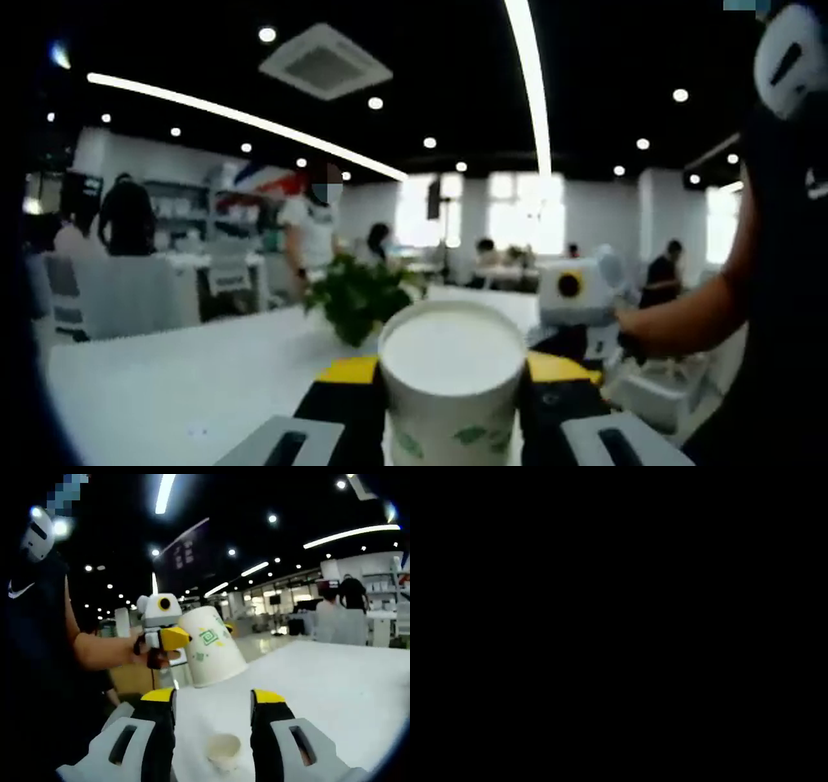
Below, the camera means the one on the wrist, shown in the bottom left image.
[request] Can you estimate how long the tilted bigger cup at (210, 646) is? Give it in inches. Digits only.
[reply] 3.3
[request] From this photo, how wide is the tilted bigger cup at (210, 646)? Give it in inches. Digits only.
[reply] 2.1
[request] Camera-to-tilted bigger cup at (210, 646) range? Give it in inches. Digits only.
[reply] 5.3
